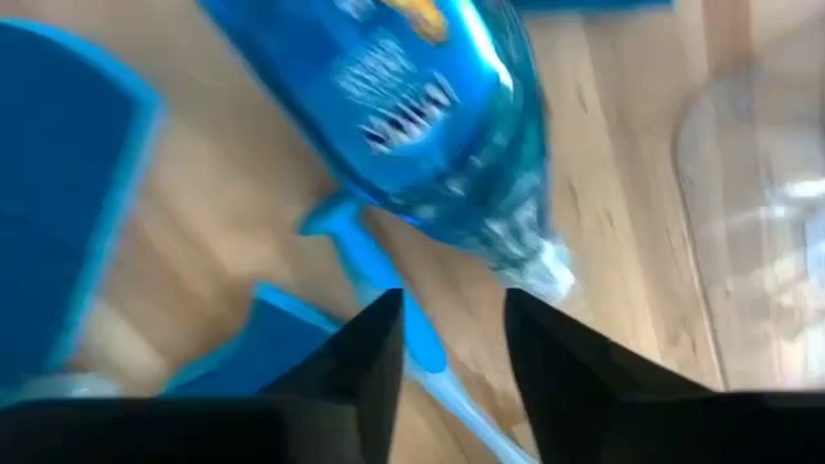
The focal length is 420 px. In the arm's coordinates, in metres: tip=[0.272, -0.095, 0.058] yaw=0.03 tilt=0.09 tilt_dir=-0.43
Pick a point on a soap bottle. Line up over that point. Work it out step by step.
Soap bottle: at (426, 105)
Spot straight below the gripper: (443, 246)
Offset right in the picture ~ -0.008 m
Offset up in the picture ~ 0.048 m
Picture right, in the arm's axes = (cos(yaw), sin(yaw)) = (cos(0.03), sin(0.03)) = (1.000, 0.030)
Picture up, in the arm's axes = (-sin(yaw), cos(yaw)) = (-0.030, 1.000)
Move = offset right * picture right + offset up * picture up = -0.008 * (1.000, 0.030) + 0.048 * (-0.030, 1.000) = (-0.009, 0.048) m
Goal = tip + move = (0.272, -0.095) + (-0.009, 0.048) = (0.263, -0.047) m
Length of the move = sqrt((-0.009)**2 + 0.048**2) = 0.049 m
Already lined up (within 0.02 m)? 0.049 >= 0.02, so no
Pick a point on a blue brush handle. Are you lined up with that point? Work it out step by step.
Blue brush handle: at (423, 338)
Spot straight below the gripper: (443, 246)
Offset right in the picture ~ -0.005 m
Offset up in the picture ~ -0.055 m
Picture right, in the arm's axes = (cos(yaw), sin(yaw)) = (cos(0.03), sin(0.03)) = (1.000, 0.030)
Picture up, in the arm's axes = (-sin(yaw), cos(yaw)) = (-0.030, 1.000)
Move = offset right * picture right + offset up * picture up = -0.005 * (1.000, 0.030) + (-0.055) * (-0.030, 1.000) = (-0.003, -0.055) m
Goal = tip + move = (0.272, -0.095) + (-0.003, -0.055) = (0.269, -0.150) m
Length of the move = sqrt((-0.003)**2 + (-0.055)**2) = 0.055 m
Lined up (within 0.02 m)? 0.055 >= 0.02, so no
